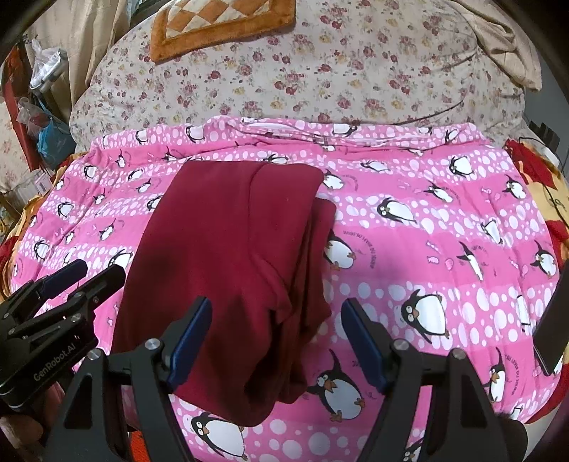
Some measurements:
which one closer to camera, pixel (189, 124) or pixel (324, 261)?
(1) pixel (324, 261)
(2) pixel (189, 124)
(1)
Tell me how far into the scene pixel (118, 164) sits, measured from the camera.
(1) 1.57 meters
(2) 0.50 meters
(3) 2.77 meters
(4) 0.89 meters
(2)
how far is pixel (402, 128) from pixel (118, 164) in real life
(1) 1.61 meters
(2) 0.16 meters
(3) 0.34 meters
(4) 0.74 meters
(4)
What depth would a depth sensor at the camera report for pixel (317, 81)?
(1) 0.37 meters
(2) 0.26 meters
(1)
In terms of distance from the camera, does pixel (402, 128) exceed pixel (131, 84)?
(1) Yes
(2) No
(2)
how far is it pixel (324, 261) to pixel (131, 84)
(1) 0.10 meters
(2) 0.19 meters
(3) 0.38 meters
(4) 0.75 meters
(4)
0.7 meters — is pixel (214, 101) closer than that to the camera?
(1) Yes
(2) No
(1)
